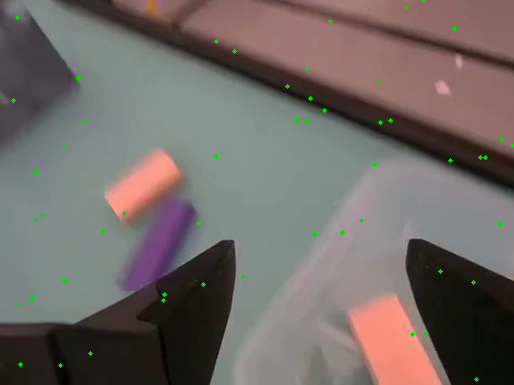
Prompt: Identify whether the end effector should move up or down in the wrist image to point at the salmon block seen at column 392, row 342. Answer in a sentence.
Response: Shift down.

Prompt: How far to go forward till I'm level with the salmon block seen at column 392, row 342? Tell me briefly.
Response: Looks like 43 millimeters.

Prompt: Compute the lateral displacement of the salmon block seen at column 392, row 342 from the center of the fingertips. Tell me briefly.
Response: Roughly 44 millimeters right.

